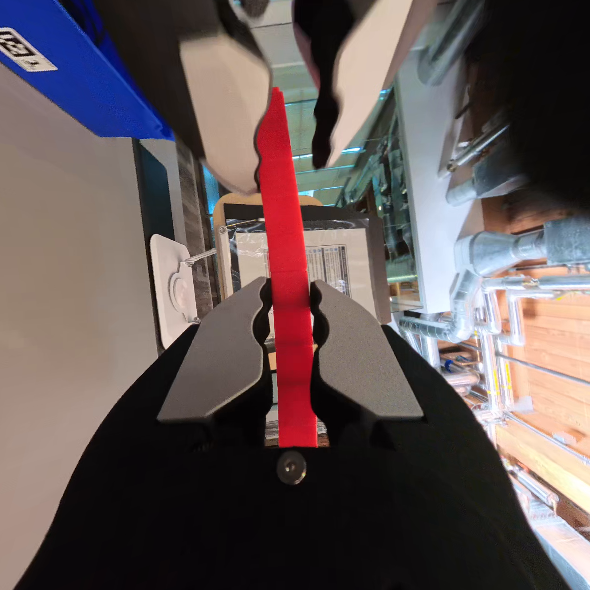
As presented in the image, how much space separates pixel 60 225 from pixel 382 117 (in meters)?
5.218

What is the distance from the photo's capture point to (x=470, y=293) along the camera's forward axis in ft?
8.367

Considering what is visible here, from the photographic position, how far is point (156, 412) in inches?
2.54

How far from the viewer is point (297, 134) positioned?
4.621 metres

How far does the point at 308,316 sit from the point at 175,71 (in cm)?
10.1

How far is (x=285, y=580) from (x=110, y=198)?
0.464 meters

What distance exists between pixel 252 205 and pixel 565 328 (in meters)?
3.267

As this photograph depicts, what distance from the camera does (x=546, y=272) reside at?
2.441m

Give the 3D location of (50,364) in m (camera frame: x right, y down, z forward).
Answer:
(-0.247, 0.070, 0.250)

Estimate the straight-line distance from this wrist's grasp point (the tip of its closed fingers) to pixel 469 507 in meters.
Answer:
0.115

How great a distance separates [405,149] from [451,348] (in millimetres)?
3031

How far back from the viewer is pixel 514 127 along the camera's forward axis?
290 mm

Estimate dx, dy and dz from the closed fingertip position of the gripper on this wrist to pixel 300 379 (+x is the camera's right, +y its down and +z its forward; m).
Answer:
(0.004, 0.050, -0.019)

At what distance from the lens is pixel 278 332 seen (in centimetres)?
12.6

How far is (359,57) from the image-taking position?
89 millimetres

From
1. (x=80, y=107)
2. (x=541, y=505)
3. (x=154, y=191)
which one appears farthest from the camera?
(x=541, y=505)

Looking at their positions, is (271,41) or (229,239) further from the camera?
(271,41)

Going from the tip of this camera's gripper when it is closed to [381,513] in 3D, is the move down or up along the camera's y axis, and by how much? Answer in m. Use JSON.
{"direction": "down", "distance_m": 0.046}

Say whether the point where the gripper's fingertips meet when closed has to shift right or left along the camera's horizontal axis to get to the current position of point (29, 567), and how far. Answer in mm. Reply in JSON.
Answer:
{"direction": "left", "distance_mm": 43}

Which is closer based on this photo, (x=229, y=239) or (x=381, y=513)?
(x=381, y=513)

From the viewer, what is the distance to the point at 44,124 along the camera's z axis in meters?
0.275

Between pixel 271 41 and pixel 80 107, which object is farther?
pixel 271 41

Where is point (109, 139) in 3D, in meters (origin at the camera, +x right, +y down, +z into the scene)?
(-0.284, -0.239, 0.380)

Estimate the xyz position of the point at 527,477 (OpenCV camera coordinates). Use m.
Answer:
(2.097, 1.643, 2.233)

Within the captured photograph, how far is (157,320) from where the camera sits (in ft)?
1.482

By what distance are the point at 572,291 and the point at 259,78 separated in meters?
2.756

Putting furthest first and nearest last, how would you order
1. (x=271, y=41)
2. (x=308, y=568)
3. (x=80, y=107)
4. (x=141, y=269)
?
1. (x=271, y=41)
2. (x=141, y=269)
3. (x=80, y=107)
4. (x=308, y=568)
